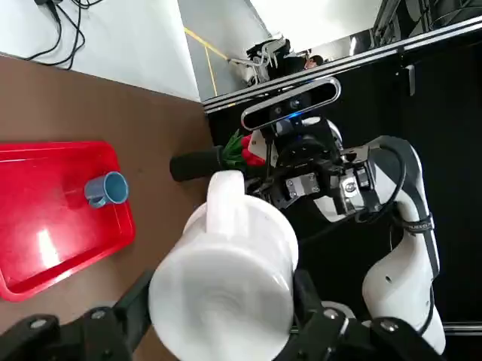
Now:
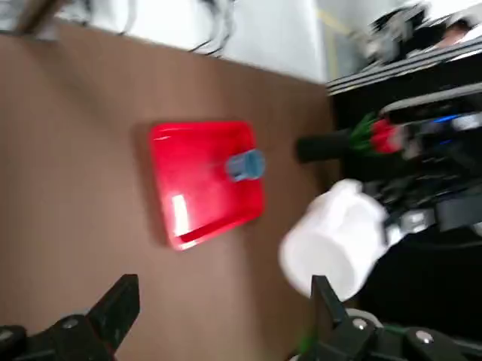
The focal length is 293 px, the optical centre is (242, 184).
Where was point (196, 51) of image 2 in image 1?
[36, 60]
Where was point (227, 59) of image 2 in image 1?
[79, 72]
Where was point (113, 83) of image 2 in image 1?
out of view
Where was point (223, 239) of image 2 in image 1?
[85, 277]
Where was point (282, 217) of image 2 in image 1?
[161, 241]
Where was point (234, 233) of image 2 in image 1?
[101, 267]
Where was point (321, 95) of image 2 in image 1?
[198, 113]
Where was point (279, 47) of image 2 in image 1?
[146, 64]
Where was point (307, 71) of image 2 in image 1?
[180, 89]
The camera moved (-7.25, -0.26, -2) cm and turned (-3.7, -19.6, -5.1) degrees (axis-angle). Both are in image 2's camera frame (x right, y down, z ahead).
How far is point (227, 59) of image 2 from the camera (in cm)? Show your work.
In image 1: (79, 72)
Lens distortion: small
Corrected for the turn = (79, 72) rotated by (3.7, 19.6, 5.1) degrees = (200, 55)
Parallax in x = 200 − 227 = -27 px
Pixels from centre = 200 − 242 = -42 px
Depth = (focal length × move right − pixels from centre × move ahead) ÷ parallax = (293 × (-7.25) − (-42) × (-2)) ÷ (-27) = (-2124.25 − 84) ÷ (-27) = -2208.25 ÷ (-27) = 81.8 cm
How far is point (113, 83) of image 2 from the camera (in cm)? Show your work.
In image 1: out of view, so can't triangulate
Depth by eye ≈ 54.2 cm
